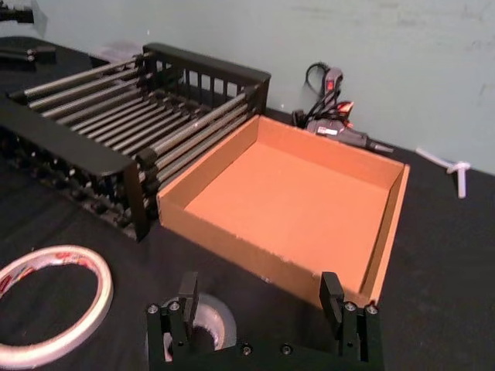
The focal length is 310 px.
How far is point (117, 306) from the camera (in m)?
0.24
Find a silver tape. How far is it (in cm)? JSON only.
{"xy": [213, 318], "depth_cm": 21.9}
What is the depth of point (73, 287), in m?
0.25
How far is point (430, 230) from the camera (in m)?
0.33
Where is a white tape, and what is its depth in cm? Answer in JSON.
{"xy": [101, 294], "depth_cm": 23.0}
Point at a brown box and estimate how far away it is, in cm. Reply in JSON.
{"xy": [286, 202], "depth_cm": 34.4}
